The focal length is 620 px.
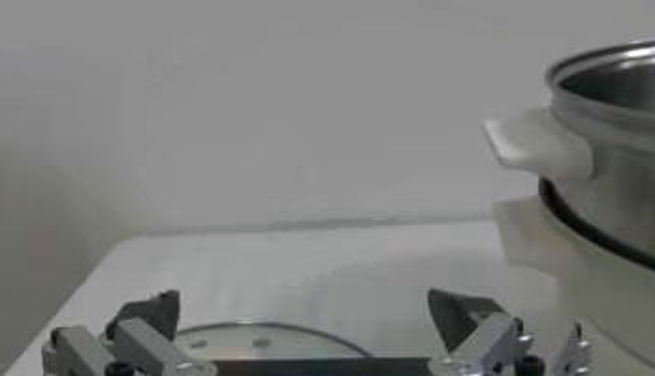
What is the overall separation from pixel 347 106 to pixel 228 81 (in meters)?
0.14

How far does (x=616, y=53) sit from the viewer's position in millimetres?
451

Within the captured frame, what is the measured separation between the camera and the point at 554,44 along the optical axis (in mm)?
666

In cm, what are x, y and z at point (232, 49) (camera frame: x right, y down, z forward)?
(-10.9, -15.7, 68.8)

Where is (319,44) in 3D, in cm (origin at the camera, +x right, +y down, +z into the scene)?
(-1.1, -15.9, 68.1)

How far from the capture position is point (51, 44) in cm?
69.7

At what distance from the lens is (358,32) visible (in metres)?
0.67

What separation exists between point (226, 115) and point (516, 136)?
1.393 ft

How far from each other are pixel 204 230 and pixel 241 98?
6.87 inches

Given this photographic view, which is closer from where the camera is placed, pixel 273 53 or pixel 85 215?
pixel 273 53

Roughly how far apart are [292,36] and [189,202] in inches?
9.42

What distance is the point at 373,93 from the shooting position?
696mm

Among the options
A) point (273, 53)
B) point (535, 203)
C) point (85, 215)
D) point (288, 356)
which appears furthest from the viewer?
point (85, 215)

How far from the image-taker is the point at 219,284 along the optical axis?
628 mm

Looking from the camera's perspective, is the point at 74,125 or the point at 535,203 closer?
the point at 535,203

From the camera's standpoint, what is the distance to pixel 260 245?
0.71 metres

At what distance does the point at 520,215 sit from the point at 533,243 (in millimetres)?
37

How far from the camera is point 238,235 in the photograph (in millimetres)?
737

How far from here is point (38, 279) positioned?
31.64 inches

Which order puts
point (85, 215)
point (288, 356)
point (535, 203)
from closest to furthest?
point (535, 203) → point (288, 356) → point (85, 215)

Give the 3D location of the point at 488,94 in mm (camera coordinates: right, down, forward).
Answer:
(174, -102, 689)

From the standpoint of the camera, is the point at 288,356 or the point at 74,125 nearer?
the point at 288,356

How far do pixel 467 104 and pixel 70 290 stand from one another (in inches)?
22.00
